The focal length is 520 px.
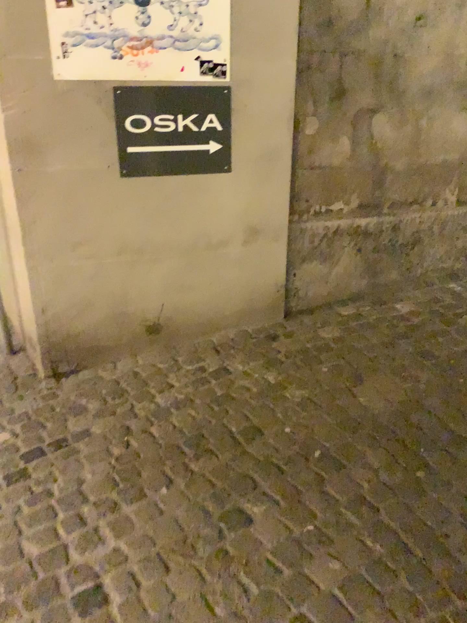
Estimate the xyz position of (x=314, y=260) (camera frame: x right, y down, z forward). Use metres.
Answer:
(0.48, -0.26, 3.08)

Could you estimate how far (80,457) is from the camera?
6.78 ft

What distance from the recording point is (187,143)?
252cm

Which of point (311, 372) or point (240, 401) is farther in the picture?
point (311, 372)

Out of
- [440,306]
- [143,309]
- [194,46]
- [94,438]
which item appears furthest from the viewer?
[440,306]

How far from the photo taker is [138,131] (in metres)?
2.42

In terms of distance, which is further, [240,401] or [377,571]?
[240,401]

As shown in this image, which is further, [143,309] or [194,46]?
[143,309]

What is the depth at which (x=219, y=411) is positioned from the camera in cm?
231

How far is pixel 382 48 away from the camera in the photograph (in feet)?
9.04

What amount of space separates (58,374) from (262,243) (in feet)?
4.29

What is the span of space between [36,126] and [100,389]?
1252 mm

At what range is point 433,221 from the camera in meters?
3.24

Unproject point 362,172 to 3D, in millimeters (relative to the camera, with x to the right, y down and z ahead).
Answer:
(748, -759, 2986)

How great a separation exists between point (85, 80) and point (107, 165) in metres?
0.37

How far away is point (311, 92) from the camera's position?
8.93 feet

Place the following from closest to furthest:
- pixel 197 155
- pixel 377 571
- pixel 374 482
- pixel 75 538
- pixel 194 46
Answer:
1. pixel 377 571
2. pixel 75 538
3. pixel 374 482
4. pixel 194 46
5. pixel 197 155

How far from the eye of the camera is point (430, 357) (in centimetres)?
261

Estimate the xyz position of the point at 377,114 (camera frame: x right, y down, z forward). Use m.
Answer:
(0.80, -1.06, 2.88)

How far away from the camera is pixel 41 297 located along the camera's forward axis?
256 centimetres

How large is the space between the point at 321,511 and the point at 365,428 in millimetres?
508

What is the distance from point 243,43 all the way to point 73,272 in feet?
4.48

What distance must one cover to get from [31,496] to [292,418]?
1062 millimetres
